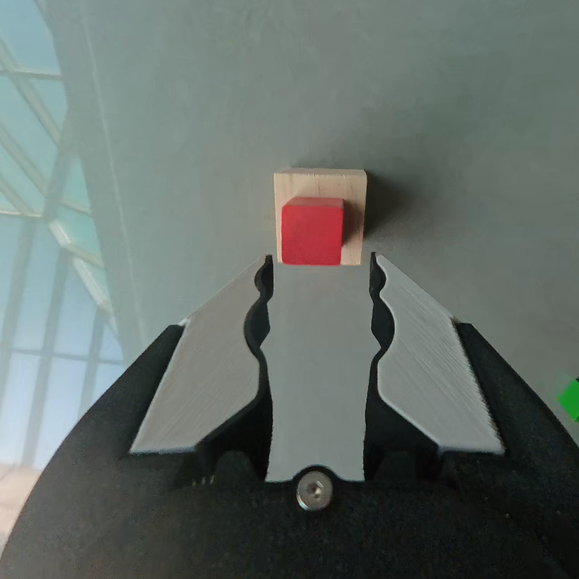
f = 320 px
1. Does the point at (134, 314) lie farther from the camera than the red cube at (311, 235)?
Yep.
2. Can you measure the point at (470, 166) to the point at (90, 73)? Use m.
~0.250 meters.
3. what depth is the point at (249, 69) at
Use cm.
~19.8 centimeters.
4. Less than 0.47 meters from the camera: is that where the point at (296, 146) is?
Yep.
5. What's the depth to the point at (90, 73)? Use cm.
~21.7 centimeters.
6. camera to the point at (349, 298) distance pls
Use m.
~0.249 meters.
